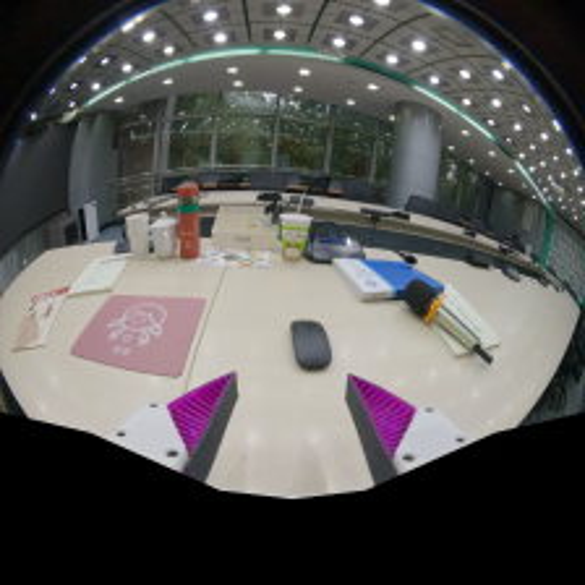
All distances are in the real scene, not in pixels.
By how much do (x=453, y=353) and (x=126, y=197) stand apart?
6.11 m

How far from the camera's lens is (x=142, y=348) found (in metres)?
0.31

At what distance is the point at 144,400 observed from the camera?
23.1 cm

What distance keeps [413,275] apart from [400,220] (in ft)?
4.66

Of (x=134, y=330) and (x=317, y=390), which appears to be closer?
(x=317, y=390)

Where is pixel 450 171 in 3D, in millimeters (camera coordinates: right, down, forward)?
(4828, -3698, 4947)

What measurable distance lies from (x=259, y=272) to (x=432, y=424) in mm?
548

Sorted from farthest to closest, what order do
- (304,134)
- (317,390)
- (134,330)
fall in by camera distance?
(304,134), (134,330), (317,390)

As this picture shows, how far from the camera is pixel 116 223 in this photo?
13.106ft

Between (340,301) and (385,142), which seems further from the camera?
(385,142)

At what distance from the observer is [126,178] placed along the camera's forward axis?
3746 mm

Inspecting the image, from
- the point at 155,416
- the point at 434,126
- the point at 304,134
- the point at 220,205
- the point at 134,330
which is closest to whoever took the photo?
the point at 155,416

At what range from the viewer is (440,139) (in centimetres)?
285.2

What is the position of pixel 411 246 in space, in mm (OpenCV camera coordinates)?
(1987, -755, 3425)

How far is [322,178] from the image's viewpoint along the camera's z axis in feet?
9.13

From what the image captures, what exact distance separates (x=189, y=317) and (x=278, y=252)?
41.3 cm

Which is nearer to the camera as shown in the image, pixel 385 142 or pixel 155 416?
pixel 155 416

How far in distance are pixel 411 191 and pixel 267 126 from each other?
3.35 meters

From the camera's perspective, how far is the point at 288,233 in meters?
0.61

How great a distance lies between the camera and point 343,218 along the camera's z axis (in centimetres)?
177.6

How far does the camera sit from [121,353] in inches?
11.31

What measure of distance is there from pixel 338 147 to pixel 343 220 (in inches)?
160.58

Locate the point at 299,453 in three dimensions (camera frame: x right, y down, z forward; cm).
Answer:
(0.7, 18.1, 20.9)
